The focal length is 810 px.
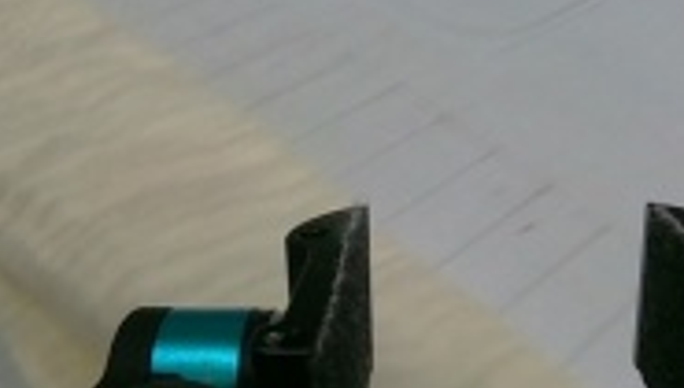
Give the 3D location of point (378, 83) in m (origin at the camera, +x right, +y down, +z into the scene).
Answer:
(0.012, -0.034, 0.247)

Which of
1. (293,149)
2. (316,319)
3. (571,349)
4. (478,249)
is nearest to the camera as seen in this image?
(316,319)

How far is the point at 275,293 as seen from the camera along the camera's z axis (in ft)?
0.578

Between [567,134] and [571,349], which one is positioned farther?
[567,134]

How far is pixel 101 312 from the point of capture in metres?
0.172

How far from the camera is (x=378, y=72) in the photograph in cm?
25.2

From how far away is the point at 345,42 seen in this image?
264 millimetres

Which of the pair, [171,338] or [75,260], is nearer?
[171,338]

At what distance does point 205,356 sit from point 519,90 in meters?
0.188

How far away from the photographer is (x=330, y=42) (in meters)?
0.263

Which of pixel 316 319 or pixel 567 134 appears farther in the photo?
pixel 567 134

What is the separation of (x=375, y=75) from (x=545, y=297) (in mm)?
96

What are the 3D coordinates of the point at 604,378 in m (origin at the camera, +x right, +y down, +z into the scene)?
(0.058, 0.041, 0.170)

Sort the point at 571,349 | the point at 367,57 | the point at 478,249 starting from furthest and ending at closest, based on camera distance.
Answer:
1. the point at 367,57
2. the point at 478,249
3. the point at 571,349

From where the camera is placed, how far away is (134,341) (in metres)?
0.081

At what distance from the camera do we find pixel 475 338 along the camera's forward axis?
171 mm

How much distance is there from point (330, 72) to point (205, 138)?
0.057m

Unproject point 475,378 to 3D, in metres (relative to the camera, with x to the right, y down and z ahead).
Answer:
(0.028, 0.038, 0.162)

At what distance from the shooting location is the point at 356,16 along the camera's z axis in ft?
0.902

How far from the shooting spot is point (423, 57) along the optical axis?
258mm

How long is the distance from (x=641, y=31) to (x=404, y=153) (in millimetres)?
109

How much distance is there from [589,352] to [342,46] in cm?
13.2

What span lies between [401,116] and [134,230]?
8.6cm
